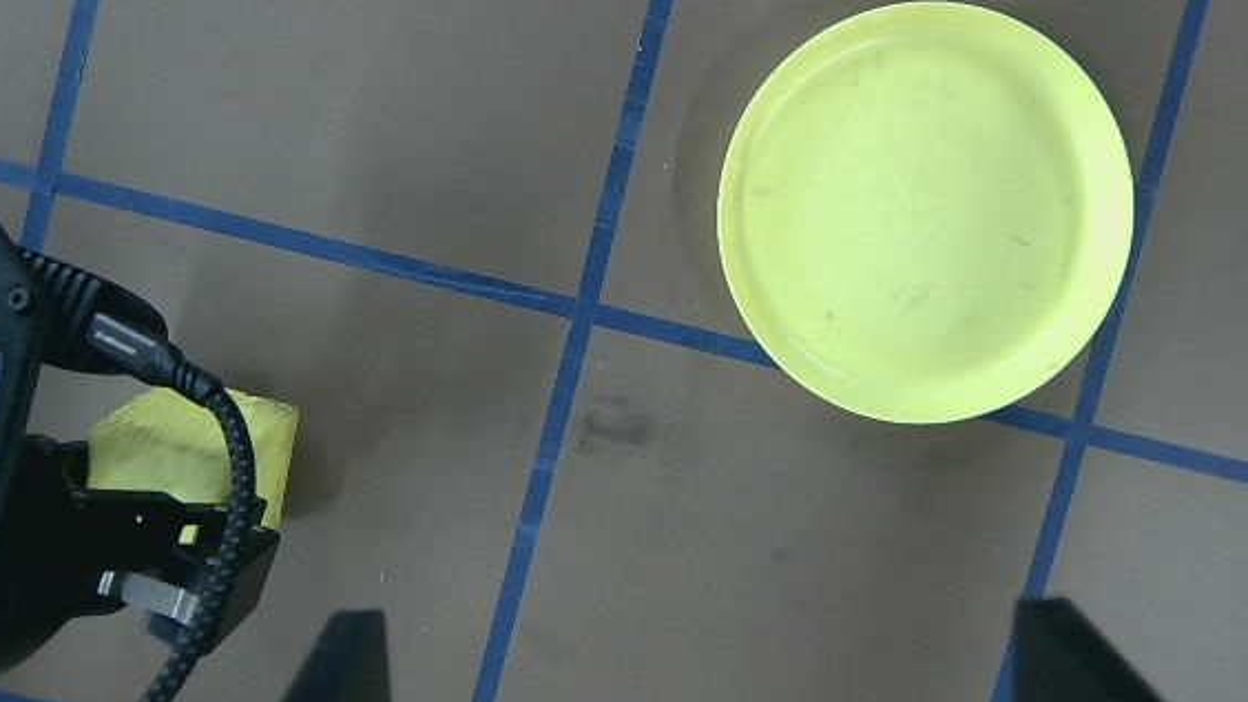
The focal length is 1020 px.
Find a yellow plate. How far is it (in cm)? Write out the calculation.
Position in the image: (928, 180)
Edge pixels: (924, 3), (924, 421)
Span in the image = 421 − 3 = 418 px
Physical span ≈ 18.4 cm
Distance = focal length × physical span ÷ span in the image = 1020 × 18.4 ÷ 418 = 44.9 cm
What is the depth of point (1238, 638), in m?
0.48
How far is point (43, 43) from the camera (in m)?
0.44
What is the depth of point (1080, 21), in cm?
46.0
